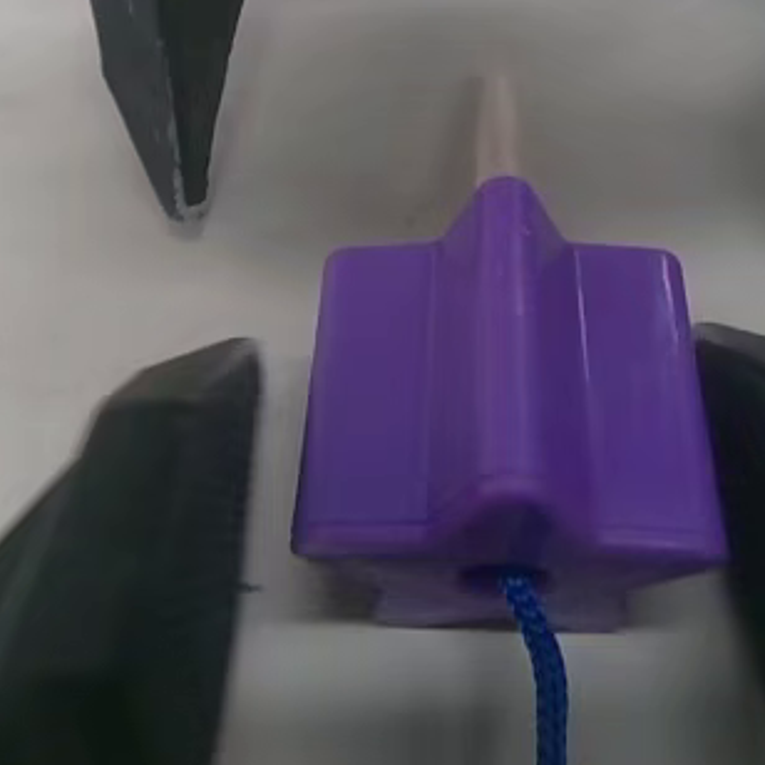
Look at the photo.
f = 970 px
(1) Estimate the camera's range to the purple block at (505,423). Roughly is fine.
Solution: About 7 cm from the camera.
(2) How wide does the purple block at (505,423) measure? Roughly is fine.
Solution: 3 cm or so.
